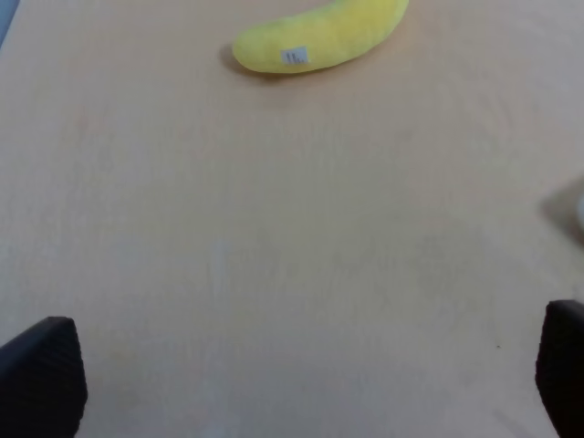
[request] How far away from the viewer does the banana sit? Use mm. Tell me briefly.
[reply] About 448 millimetres.
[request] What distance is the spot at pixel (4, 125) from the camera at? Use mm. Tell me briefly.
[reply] Looks like 451 millimetres.
